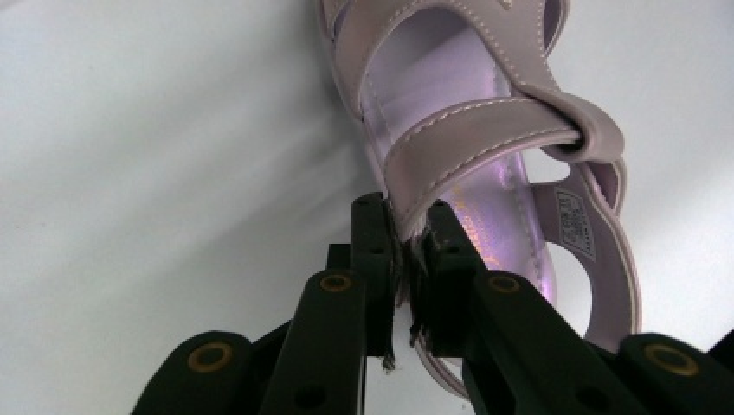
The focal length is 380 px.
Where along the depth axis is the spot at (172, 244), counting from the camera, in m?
Roughly 0.139 m.
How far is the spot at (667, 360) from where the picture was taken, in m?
Roughly 0.056 m.
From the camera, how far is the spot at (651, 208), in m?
Roughly 0.168 m.
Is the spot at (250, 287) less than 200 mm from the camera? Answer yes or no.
Yes.
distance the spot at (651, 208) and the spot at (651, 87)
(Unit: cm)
Roughly 5.5 cm.
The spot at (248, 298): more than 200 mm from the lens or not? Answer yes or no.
No.
